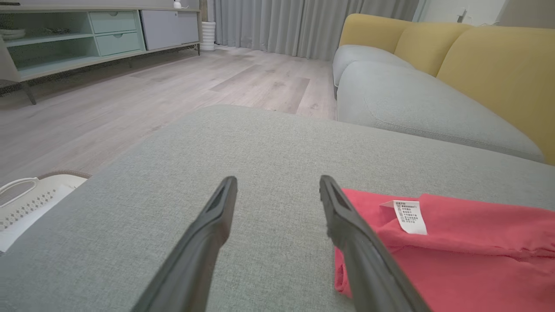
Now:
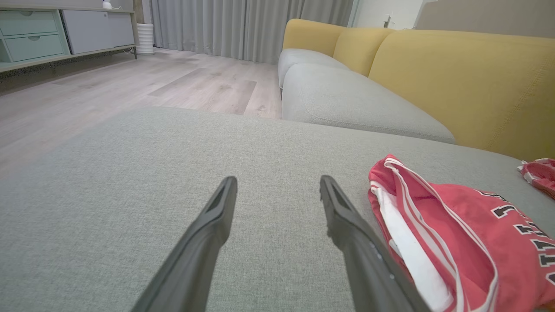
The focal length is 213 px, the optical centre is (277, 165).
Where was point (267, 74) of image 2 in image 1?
[320, 71]
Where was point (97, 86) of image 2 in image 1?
[166, 80]
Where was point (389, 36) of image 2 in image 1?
[465, 33]
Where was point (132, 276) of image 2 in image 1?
[229, 267]
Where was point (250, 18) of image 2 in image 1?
[307, 14]
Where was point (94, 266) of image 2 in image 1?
hidden
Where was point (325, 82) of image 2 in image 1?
[390, 83]
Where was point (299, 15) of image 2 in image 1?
[359, 10]
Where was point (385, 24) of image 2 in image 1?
[459, 19]
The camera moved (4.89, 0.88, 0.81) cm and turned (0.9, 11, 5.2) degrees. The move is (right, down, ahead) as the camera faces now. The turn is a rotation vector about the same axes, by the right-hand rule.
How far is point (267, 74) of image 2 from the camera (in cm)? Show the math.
Match in image 1: (320, 71)
Lens distortion: small
With the camera's turn undone = (320, 71) rotated by (-0.9, -11, -5.2) degrees = (270, 75)
Disparity in x = 270 - 267 = 3 px, too small to triangulate
Estimated depth: about 271.4 cm
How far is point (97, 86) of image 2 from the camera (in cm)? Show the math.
Match in image 1: (166, 80)
Lens distortion: too large to triangulate
Estimated depth: about 154.1 cm
